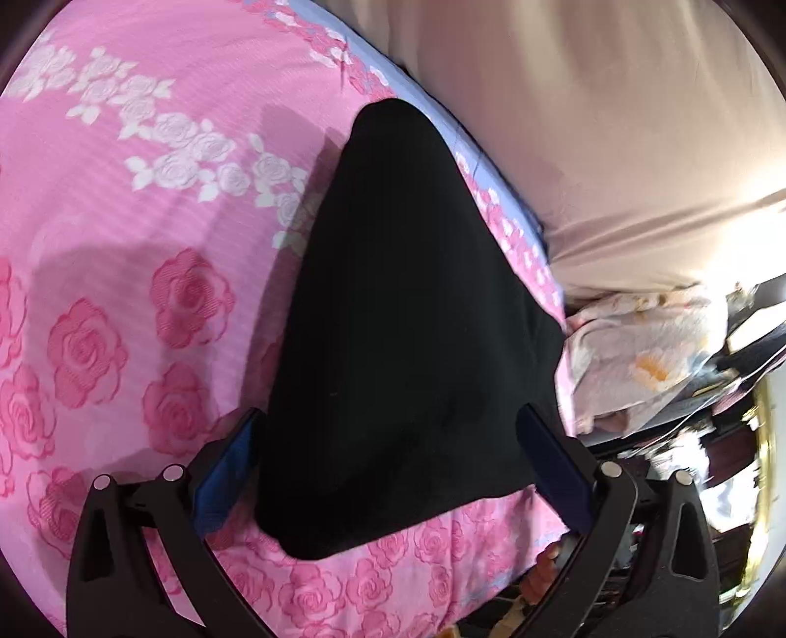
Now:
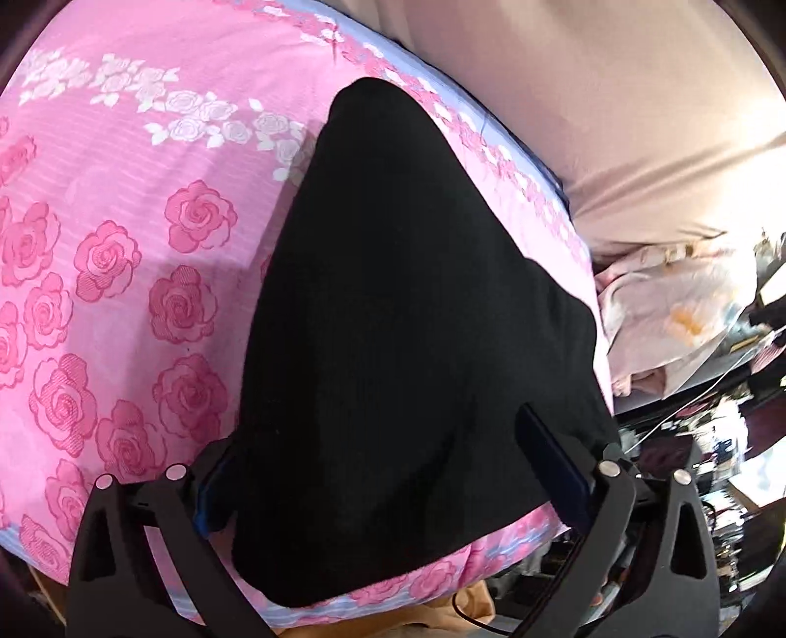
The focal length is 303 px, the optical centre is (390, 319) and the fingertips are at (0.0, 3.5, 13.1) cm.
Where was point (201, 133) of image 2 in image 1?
[192, 179]
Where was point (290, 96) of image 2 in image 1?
[294, 131]
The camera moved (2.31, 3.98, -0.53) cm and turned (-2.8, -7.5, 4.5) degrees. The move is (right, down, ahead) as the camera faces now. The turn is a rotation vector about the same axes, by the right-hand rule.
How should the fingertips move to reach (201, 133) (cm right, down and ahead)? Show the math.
Same point in image 1: (192, 179)
Lens distortion: too large to triangulate
Estimated depth ≈ 11.9 cm
Right of the camera ≈ -10.5 cm
Down from the camera ≈ -10.3 cm
Offset = (right, down, depth) - fingertips = (-10.5, -10.3, 11.9) - (0.0, 3.5, 13.1) = (-10.5, -13.8, -1.2) cm
Between the fingers? no
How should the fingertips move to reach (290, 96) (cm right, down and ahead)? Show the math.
Same point in image 1: (294, 131)
Lens distortion: too large to triangulate
Estimated depth ≈ 17.1 cm
Right of the camera ≈ -7.5 cm
Down from the camera ≈ -16.7 cm
Offset = (right, down, depth) - fingertips = (-7.5, -16.7, 17.1) - (0.0, 3.5, 13.1) = (-7.5, -20.2, 4.0) cm
Between the fingers? no
